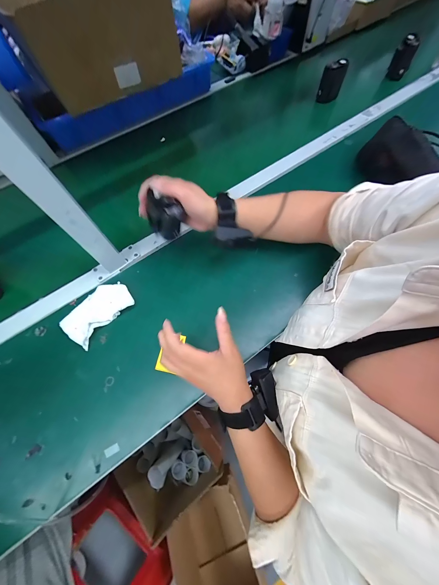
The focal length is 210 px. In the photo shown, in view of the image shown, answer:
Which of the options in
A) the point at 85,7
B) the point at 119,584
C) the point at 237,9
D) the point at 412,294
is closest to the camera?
the point at 412,294

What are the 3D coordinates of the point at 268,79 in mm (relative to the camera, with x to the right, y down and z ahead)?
(178, -776, 781)

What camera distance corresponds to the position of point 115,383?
0.36 meters

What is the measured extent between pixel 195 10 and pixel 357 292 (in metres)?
1.40

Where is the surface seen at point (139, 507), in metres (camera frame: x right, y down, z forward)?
(-0.226, 0.604, 0.602)

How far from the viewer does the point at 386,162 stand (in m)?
0.49

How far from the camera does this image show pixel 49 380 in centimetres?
36.7

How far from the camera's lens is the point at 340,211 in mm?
337

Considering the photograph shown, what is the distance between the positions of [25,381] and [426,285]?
55.1cm

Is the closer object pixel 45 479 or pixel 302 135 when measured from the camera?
pixel 45 479

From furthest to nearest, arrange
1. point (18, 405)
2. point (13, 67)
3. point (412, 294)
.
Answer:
1. point (13, 67)
2. point (18, 405)
3. point (412, 294)

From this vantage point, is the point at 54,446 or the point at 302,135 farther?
the point at 302,135

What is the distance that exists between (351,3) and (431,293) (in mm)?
1229

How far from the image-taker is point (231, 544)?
2.654 feet

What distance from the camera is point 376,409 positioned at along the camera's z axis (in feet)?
0.55

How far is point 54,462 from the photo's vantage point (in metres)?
0.32

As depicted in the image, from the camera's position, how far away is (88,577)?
2.516ft

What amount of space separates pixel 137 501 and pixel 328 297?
0.78m

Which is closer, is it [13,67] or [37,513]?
[37,513]

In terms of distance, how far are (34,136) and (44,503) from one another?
774 millimetres

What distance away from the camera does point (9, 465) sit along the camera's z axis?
0.32 metres

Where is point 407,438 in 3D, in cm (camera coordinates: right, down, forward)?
(13.0, 10.0, 14.8)

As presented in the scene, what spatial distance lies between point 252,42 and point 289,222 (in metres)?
0.75
